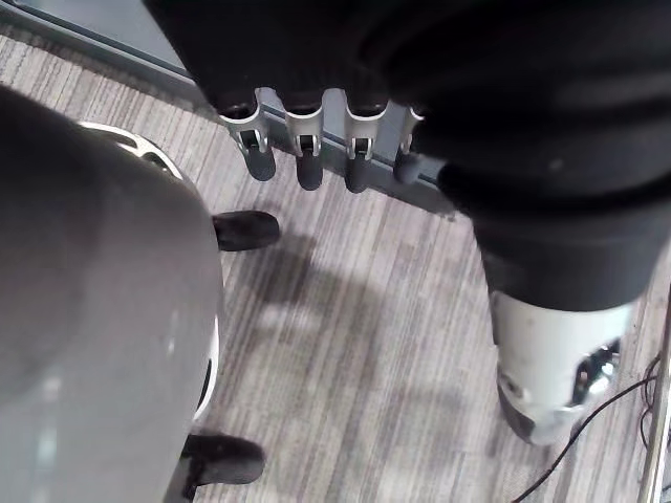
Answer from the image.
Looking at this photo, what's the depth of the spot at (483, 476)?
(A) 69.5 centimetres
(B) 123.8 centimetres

A

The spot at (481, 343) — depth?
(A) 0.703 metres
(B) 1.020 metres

A

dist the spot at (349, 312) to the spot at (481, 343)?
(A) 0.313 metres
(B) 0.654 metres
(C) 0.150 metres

A

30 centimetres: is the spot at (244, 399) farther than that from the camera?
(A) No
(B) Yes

B

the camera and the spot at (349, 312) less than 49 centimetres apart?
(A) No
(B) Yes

A

